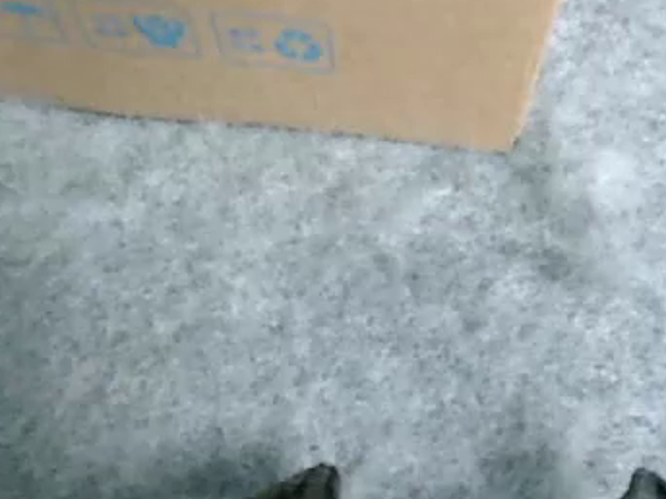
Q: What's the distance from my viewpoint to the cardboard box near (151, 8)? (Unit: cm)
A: 14.4 cm.
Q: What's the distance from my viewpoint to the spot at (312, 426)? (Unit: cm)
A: 14.1 cm.
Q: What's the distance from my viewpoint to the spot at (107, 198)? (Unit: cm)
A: 16.3 cm.
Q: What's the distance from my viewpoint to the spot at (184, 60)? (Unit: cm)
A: 15.4 cm.
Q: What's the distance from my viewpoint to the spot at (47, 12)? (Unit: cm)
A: 14.9 cm.
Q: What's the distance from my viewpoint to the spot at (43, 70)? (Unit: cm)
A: 16.4 cm.
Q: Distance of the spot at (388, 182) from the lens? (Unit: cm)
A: 16.1 cm.
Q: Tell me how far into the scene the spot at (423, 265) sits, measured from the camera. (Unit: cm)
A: 15.3 cm.
